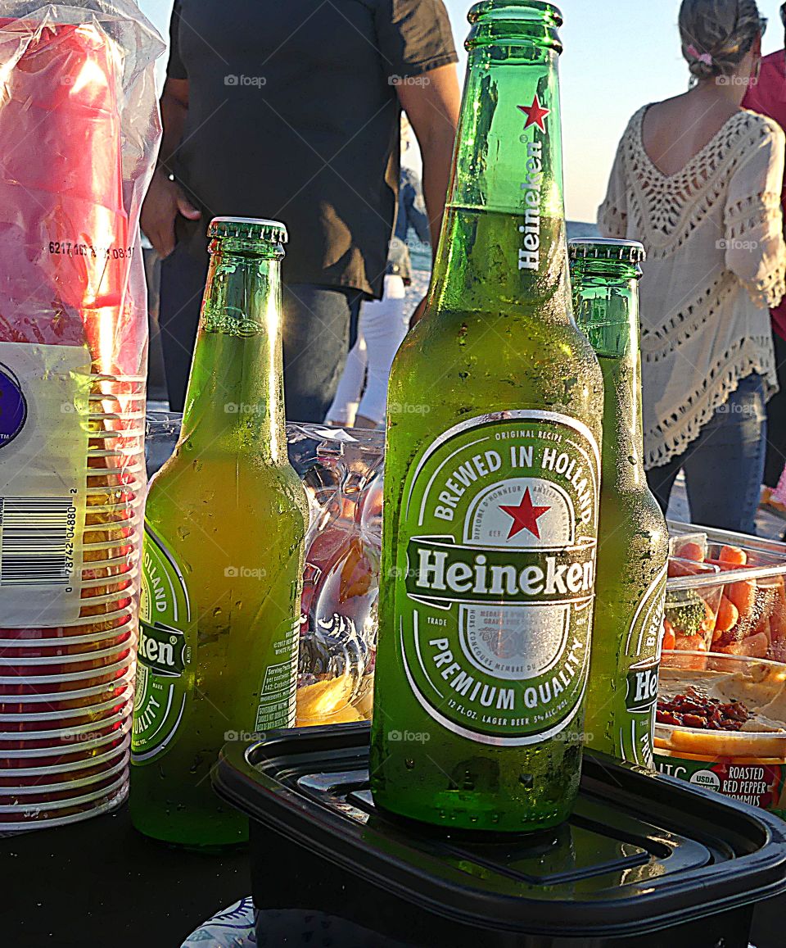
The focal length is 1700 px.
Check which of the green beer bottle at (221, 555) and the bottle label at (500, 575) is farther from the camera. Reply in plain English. Checking the green beer bottle at (221, 555) against the bottle label at (500, 575), the farther from the camera turns out to be the green beer bottle.
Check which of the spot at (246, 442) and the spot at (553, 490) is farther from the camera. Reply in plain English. Checking the spot at (246, 442) against the spot at (553, 490), the farther from the camera turns out to be the spot at (246, 442).
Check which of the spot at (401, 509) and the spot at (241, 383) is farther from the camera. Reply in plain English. Checking the spot at (401, 509) against the spot at (241, 383), the farther from the camera turns out to be the spot at (241, 383).
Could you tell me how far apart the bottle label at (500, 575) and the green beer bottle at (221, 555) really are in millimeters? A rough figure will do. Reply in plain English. As the crow flies, the bottle label at (500, 575) to the green beer bottle at (221, 555) is 133 millimeters.
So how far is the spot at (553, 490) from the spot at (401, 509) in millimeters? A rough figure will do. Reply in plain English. Measured point to point, the spot at (553, 490) and the spot at (401, 509) are 47 millimeters apart.
